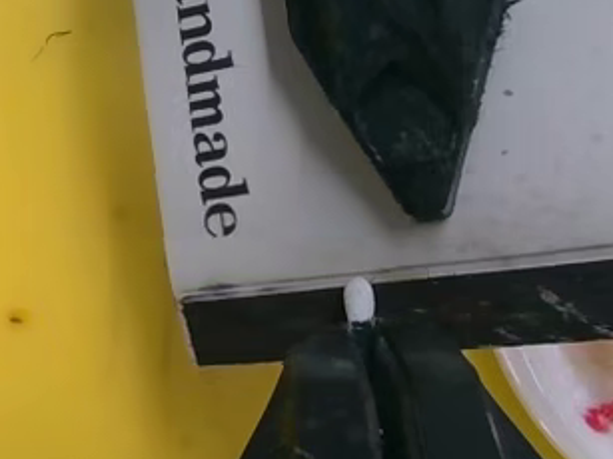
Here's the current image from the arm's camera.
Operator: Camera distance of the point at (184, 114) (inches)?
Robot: 4.5 in
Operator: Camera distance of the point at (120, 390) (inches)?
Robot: 6.0 in
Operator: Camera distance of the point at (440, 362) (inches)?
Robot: 3.3 in
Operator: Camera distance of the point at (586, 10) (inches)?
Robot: 3.9 in
